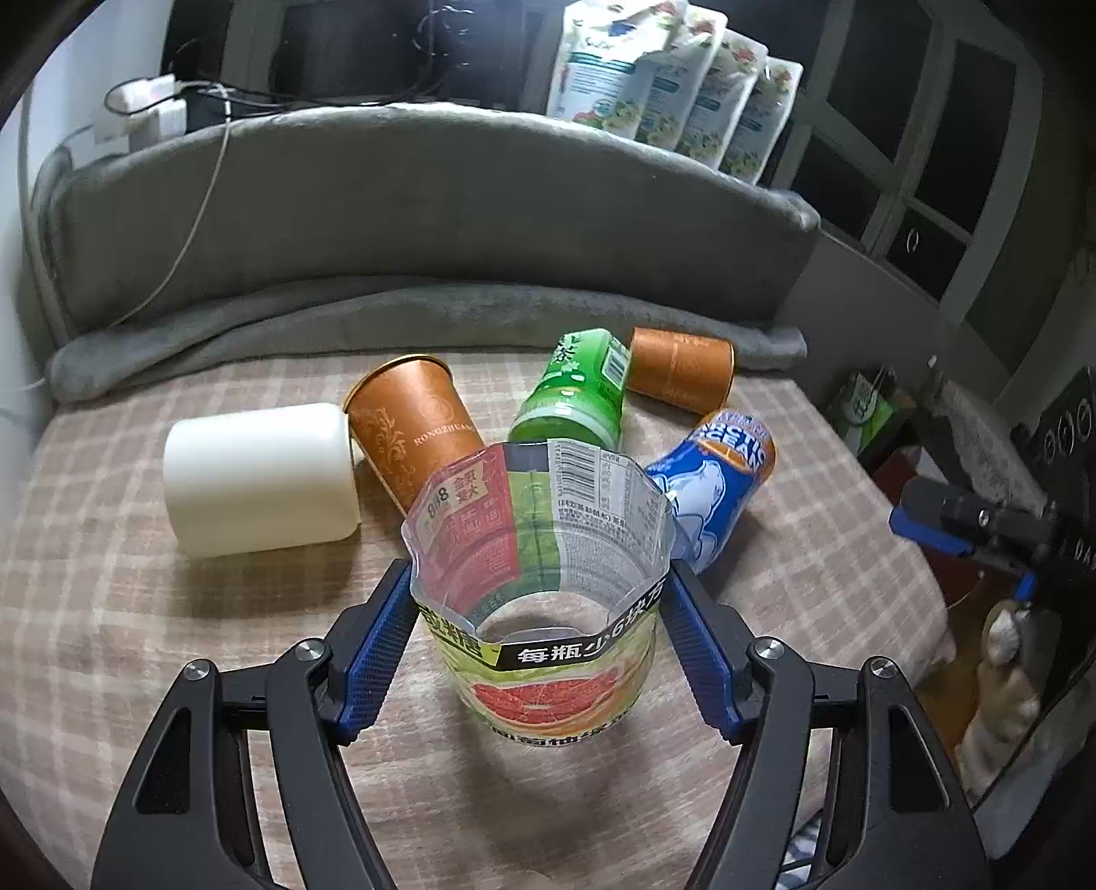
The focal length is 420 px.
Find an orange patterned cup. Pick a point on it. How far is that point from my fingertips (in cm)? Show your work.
Where the fingertips would meet: pixel (539, 565), depth ~ 13.1 cm
Orange patterned cup: pixel (412, 424), depth ~ 20.1 cm
Ahead = object depth - fingertip depth = 20.1 - 13.1 = 7.0 cm
Right of the fingertips ~ -6.3 cm
Down from the fingertips ~ -5.0 cm
Total distance = sqrt(ahead**2 + right**2 + down**2) = sqrt(7.0**2 + (-6.3)**2 + (-5.0)**2) = 10.7 cm
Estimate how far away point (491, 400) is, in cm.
31.7
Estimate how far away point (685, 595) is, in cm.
9.8
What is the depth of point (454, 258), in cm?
33.0
